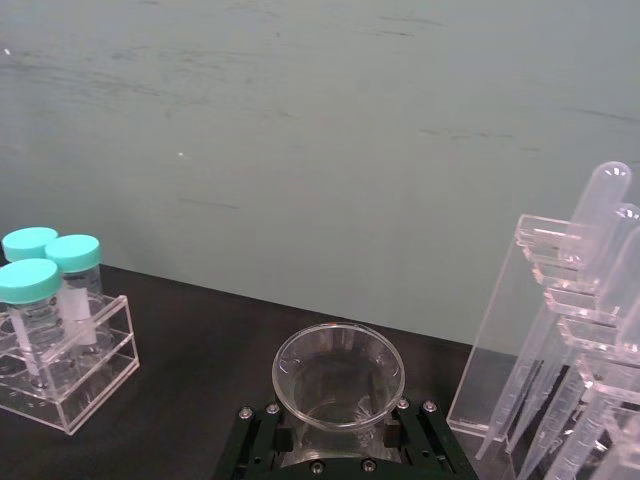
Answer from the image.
1. what is distance of the spot at pixel (575, 155) to the camera
541 mm
2. Camera-to-spot at pixel (198, 456) range?
278 mm
3. Estimate the distance between the camera and the spot at pixel (472, 124).
555 mm
4. Work out how far the spot at pixel (140, 441) is from the spot at pixel (140, 18).
603 mm
5. please estimate depth for the spot at pixel (237, 314)
415 mm
6. In terms of depth, which comes first from the camera: the spot at pixel (140, 18) or the spot at pixel (48, 338)?
the spot at pixel (48, 338)
